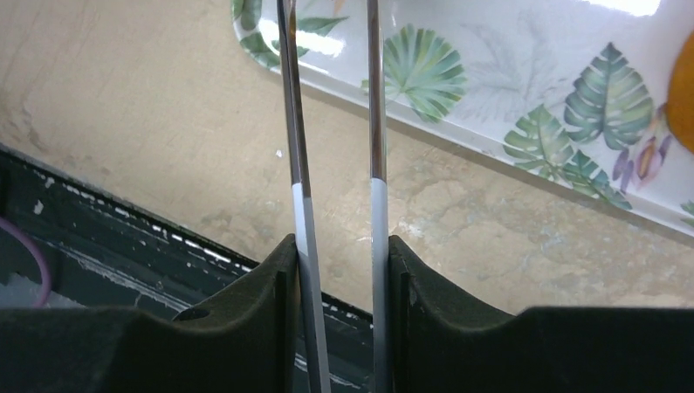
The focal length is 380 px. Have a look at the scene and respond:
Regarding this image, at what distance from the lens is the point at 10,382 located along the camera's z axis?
30 mm

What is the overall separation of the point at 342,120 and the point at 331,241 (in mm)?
99

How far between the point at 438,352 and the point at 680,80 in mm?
277

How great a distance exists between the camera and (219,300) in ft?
0.27

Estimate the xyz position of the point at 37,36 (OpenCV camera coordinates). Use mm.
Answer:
(-260, -134, 315)

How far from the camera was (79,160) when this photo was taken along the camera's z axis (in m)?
0.34

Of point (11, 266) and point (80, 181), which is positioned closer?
point (80, 181)

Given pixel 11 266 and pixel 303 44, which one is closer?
pixel 303 44

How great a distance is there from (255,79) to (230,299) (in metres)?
0.24

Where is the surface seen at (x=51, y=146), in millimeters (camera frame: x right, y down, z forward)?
(-267, -45, 337)

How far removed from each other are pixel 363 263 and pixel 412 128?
0.12 meters

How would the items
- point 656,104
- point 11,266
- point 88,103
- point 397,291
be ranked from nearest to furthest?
1. point 397,291
2. point 656,104
3. point 88,103
4. point 11,266

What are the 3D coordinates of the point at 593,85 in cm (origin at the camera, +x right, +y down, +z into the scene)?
(16.6, -7.5, 25.2)

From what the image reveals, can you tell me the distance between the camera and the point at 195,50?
297 mm

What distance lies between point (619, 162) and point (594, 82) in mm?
59

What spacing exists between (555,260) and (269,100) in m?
0.26

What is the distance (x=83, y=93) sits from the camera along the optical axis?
1.050 feet

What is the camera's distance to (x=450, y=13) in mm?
257

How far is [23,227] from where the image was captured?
0.35 m

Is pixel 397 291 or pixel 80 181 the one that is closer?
pixel 397 291

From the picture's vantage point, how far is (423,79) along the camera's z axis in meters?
0.27

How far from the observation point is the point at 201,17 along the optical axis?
291 mm

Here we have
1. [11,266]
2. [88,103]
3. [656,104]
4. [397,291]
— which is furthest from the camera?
[11,266]
